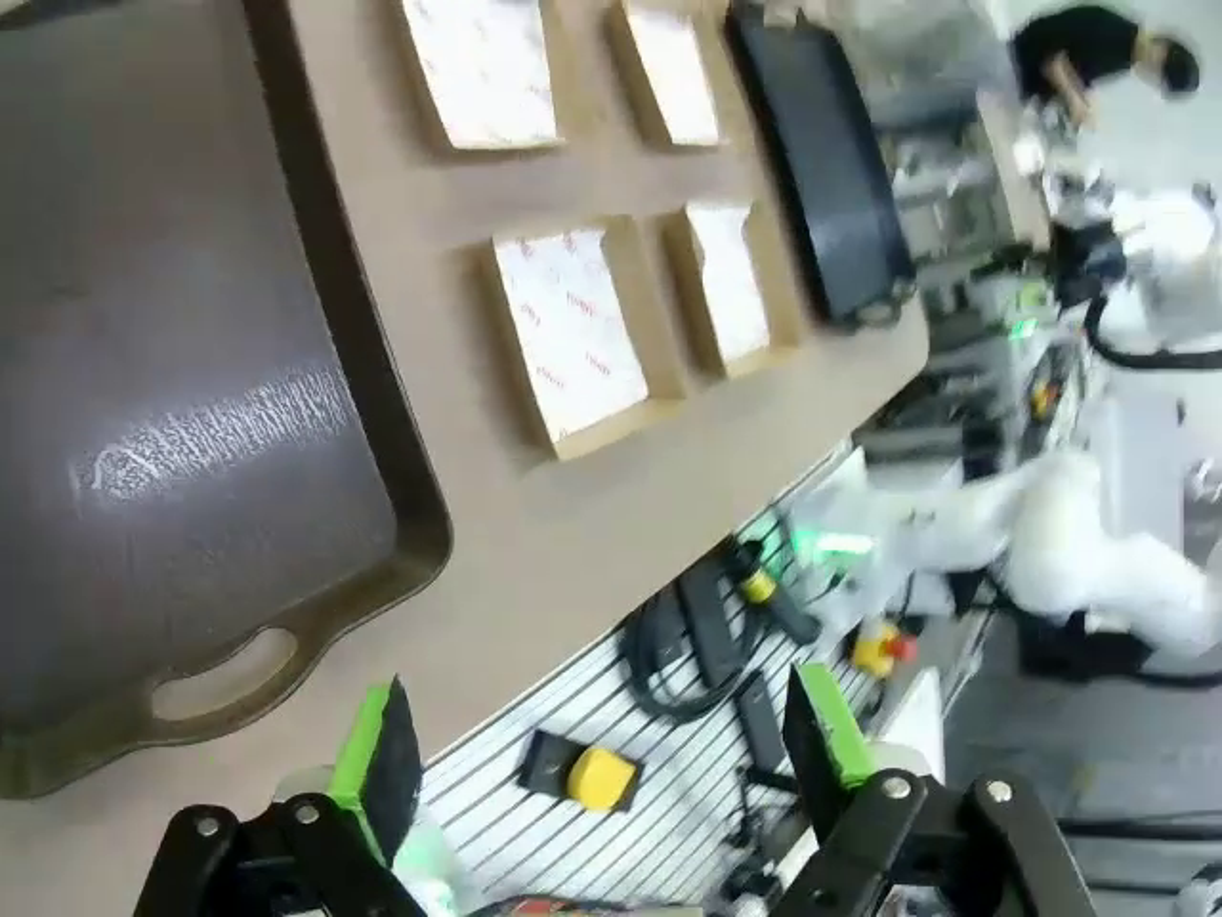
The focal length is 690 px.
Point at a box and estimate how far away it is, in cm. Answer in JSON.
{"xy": [596, 362], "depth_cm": 47.9}
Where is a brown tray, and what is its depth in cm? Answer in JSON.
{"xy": [218, 491], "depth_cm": 29.9}
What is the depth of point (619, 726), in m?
0.681
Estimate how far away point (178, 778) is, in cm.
27.3
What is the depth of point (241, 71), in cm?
30.0
